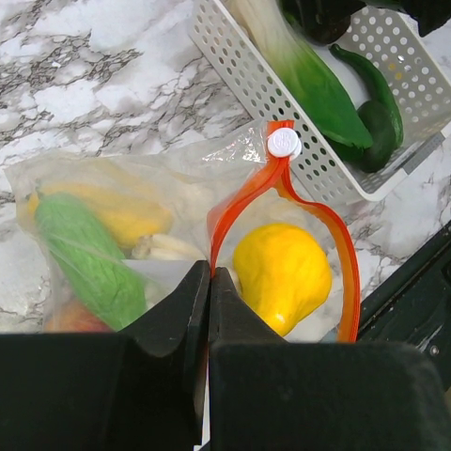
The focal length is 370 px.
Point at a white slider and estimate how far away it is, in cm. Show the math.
Position in the image: (284, 143)
Endpoints: (268, 144), (301, 144)
Size in the image = 301 - 268 = 33 px
True size ≈ 1.6 cm
Distance = focal length * true size / size in the image = 370 * 1.6 / 33 = 17.9 cm
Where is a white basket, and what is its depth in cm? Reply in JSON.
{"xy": [432, 107], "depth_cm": 43.6}
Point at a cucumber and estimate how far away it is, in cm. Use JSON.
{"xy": [82, 246], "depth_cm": 26.4}
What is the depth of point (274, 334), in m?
0.081
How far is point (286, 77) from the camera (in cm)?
39.1
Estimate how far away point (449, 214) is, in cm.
50.5
